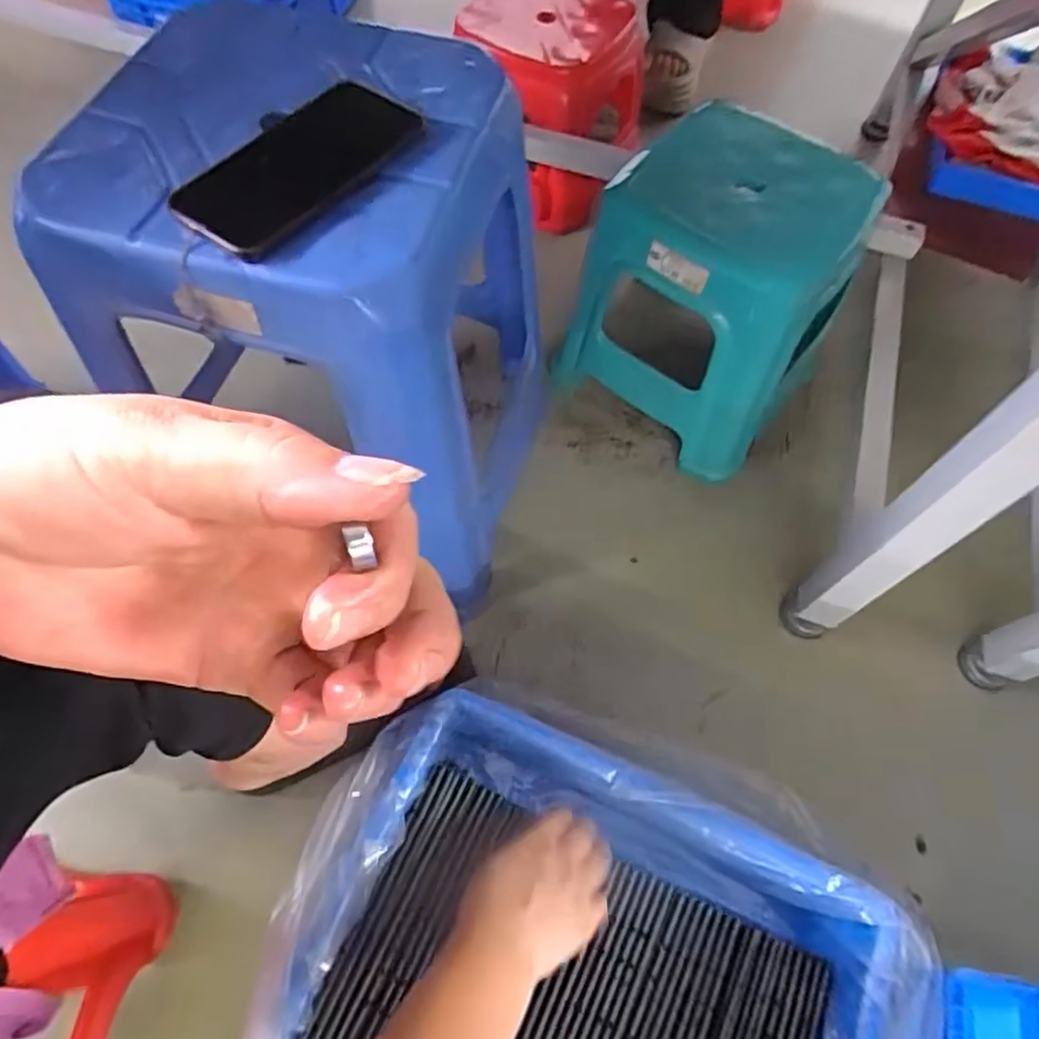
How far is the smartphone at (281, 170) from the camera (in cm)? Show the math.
Edge pixels: (201, 235), (400, 103)
Physical size across the view ≈ 15.1 cm
Apparent size = √((400 - 201)² + (235 - 103)²) = 239 px
Focal length ≈ 670 px
Distance from the camera = focal length × physical size / apparent size = 670 × 15.1 / 239 = 42.3 cm
